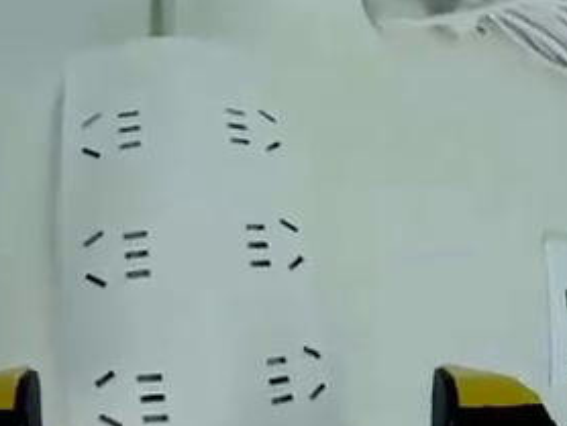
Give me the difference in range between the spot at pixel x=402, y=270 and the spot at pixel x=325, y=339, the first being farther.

around 0.051 metres

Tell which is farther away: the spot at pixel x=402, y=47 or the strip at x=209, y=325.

the spot at pixel x=402, y=47

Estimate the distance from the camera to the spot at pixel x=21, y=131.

around 0.164 metres

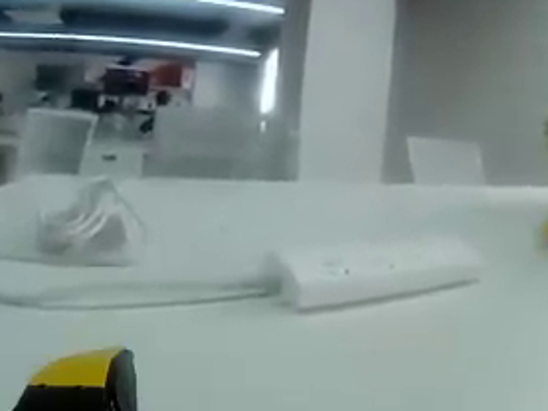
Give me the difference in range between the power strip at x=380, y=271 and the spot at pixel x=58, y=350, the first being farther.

around 0.125 metres

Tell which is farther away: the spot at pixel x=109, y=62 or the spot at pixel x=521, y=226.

the spot at pixel x=109, y=62

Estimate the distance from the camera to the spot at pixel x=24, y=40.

around 4.457 metres

